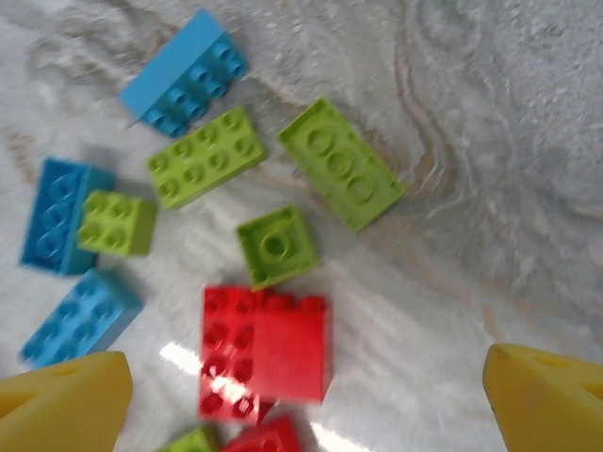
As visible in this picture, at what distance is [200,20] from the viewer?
7.17 inches

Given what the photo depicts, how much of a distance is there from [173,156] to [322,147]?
0.268ft

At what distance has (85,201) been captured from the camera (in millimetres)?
201

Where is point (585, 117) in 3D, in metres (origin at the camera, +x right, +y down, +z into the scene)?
(0.132, -0.051, 0.170)

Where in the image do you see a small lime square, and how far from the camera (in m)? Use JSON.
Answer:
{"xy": [274, 245], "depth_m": 0.180}

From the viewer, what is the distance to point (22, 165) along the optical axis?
0.781 ft

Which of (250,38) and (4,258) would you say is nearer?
(250,38)

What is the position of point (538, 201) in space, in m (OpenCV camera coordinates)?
(0.111, -0.012, 0.171)

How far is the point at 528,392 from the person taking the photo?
7.7cm

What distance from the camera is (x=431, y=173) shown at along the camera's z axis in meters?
0.183

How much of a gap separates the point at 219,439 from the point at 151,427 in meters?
0.041

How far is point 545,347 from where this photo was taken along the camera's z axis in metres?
0.165

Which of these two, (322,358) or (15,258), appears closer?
(322,358)

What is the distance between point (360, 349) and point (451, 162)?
0.339 feet

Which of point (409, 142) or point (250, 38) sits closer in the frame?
point (409, 142)

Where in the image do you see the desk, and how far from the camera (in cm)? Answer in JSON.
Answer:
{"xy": [490, 187], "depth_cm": 17.6}

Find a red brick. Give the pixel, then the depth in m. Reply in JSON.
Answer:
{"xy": [268, 349], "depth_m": 0.161}

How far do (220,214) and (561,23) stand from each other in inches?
7.68

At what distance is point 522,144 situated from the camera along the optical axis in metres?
0.175

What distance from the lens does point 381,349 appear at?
0.181m
